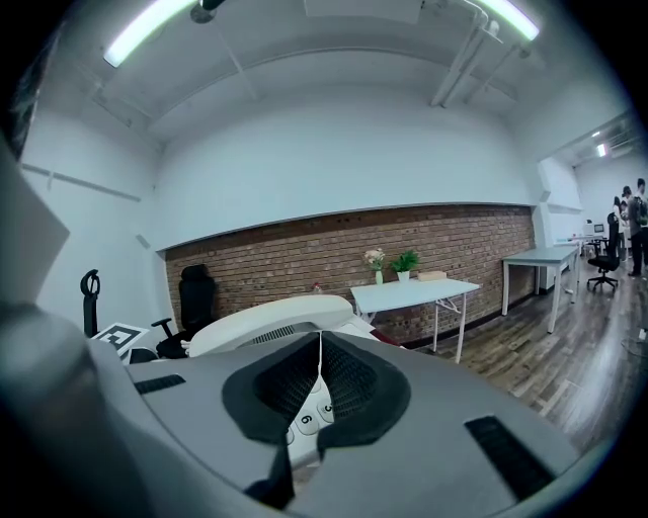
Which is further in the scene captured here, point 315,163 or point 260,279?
point 260,279

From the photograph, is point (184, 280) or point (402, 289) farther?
point (184, 280)

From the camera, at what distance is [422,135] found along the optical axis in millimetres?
1231

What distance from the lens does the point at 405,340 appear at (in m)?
1.364

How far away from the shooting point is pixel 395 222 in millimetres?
1392

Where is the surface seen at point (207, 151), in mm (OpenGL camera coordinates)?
(-1372, 1223, -1321)

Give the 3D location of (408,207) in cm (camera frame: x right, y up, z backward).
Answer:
(84.5, 47.9, -138.8)

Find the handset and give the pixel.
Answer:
(268, 319)

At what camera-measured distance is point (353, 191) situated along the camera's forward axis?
1.264 m

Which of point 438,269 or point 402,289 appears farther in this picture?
point 438,269

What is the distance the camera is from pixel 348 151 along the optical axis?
49.67 inches

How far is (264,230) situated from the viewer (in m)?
1.438

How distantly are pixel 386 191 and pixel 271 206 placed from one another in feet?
3.380

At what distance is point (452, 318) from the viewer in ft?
4.416

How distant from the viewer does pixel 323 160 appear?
1.271 meters

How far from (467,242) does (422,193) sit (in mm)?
827

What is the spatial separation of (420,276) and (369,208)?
0.742 m

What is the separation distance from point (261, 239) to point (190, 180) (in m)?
1.173
